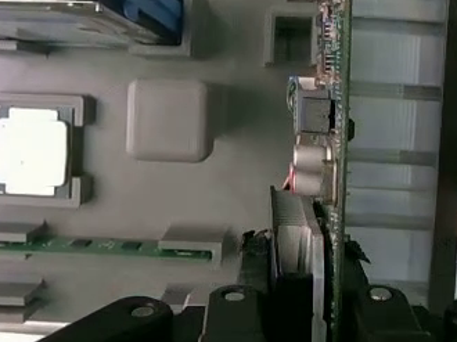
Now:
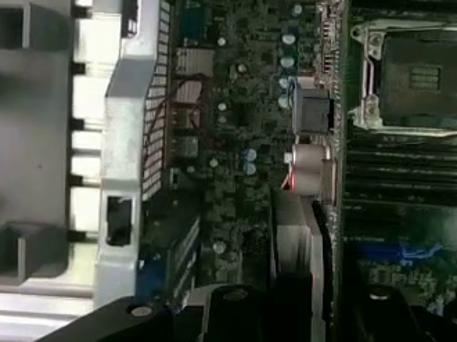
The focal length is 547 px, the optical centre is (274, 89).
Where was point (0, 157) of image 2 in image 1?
[248, 191]
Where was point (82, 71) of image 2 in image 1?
hidden
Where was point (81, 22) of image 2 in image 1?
hidden
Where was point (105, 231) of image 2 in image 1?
out of view
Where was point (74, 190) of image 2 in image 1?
hidden
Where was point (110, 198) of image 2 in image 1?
out of view
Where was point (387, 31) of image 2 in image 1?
out of view
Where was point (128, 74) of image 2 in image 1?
out of view
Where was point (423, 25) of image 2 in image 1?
out of view
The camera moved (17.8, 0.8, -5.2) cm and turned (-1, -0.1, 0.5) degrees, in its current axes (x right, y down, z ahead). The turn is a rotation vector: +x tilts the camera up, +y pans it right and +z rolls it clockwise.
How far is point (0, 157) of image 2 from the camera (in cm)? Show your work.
In image 1: (248, 191)
Lens distortion: small
Corrected for the turn = (248, 191) rotated by (1, 0.1, -0.5) degrees = (250, 181)
Disparity in x = 250 - 0 = 250 px
Pixels from centre = 250 - 274 = -24 px
Depth = (focal length × move right - pixels from centre × move ahead) / disparity = (547 × 17.8 - (-24) × (-5.2)) / 250 = (9736.6 - 124.8) / 250 = 9611.8 / 250 = 38.4 cm
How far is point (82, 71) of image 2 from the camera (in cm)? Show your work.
In image 1: hidden, so can't triangulate
Depth by eye ≈ 38.4 cm
